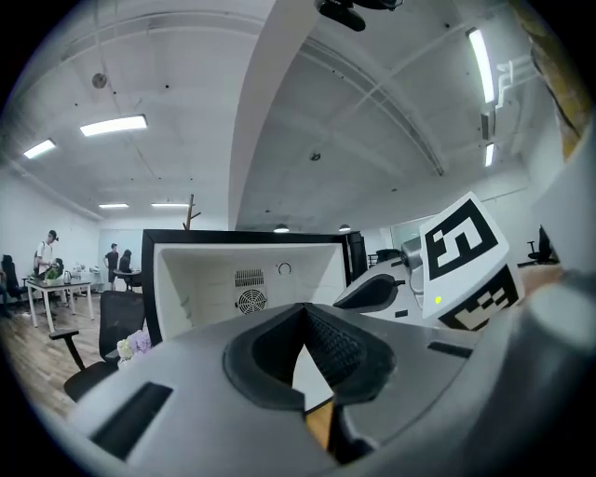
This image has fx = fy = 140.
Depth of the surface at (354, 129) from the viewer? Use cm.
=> 216.0 cm
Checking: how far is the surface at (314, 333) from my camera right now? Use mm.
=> 88 mm
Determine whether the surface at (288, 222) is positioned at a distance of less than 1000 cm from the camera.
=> yes
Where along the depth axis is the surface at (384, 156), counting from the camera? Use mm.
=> 2821 mm
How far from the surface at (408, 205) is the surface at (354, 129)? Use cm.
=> 420.2 cm
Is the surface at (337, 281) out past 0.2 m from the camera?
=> yes
